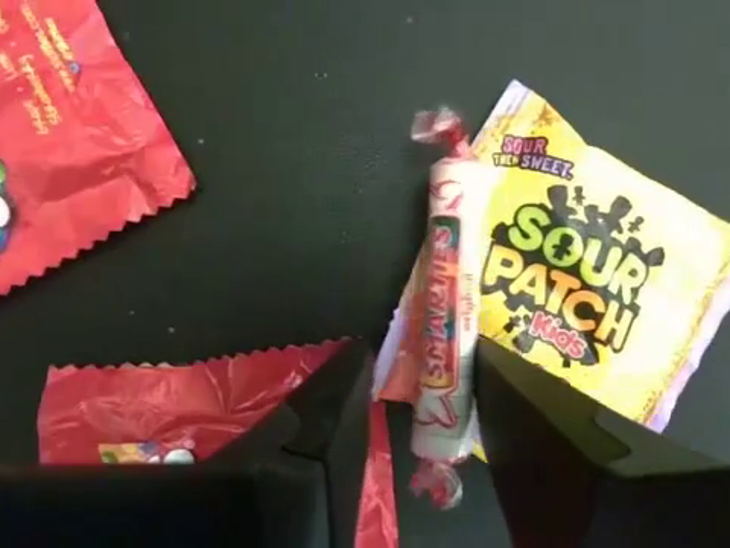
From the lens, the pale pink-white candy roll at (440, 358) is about 10 cm away.
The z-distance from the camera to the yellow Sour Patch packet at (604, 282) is 12 cm.
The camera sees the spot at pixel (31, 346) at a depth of 12 cm.
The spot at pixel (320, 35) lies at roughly 12 cm from the camera.
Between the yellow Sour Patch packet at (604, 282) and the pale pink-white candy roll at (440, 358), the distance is 5 cm.
